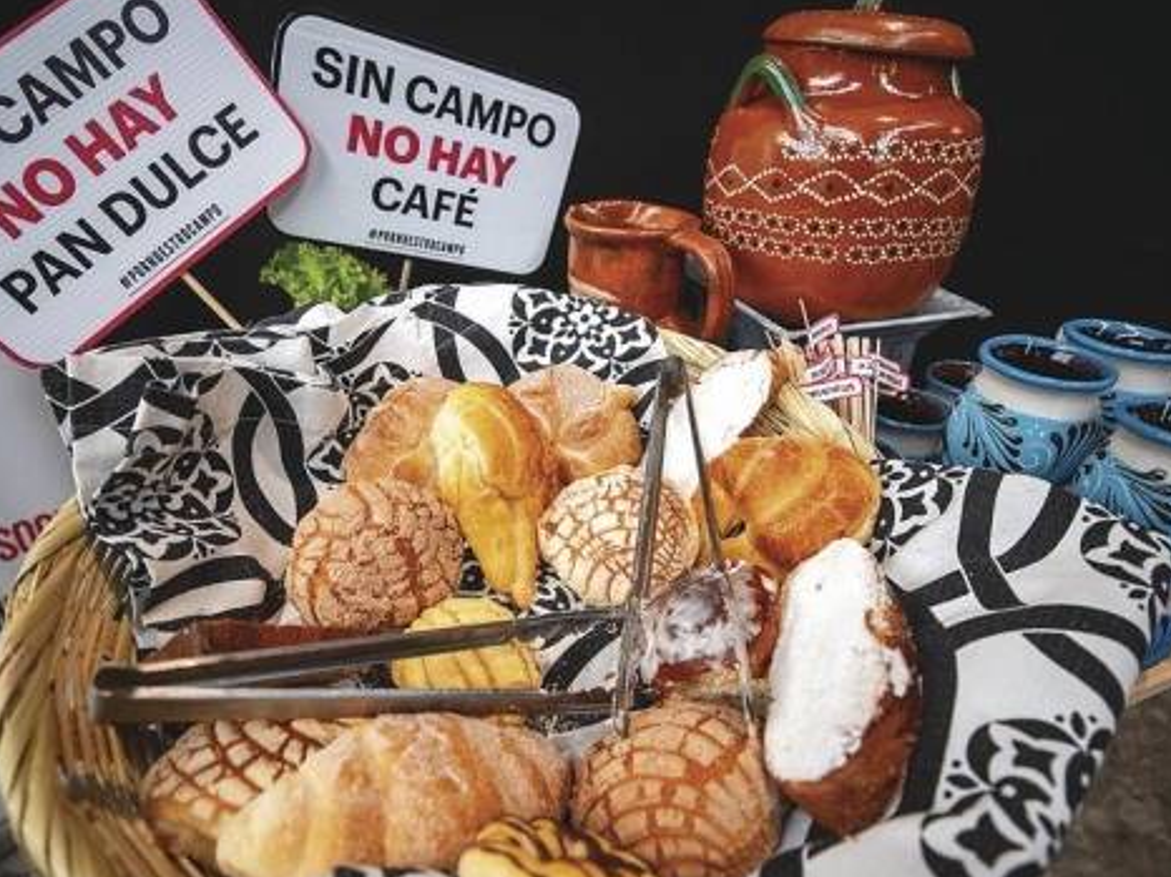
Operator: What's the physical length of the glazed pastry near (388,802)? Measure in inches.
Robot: 6.0
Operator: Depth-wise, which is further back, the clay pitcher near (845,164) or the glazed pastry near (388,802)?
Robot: clay pitcher
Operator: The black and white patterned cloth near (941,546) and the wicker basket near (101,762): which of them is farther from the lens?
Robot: black and white patterned cloth
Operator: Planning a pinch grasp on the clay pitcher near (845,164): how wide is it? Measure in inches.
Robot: 8.9
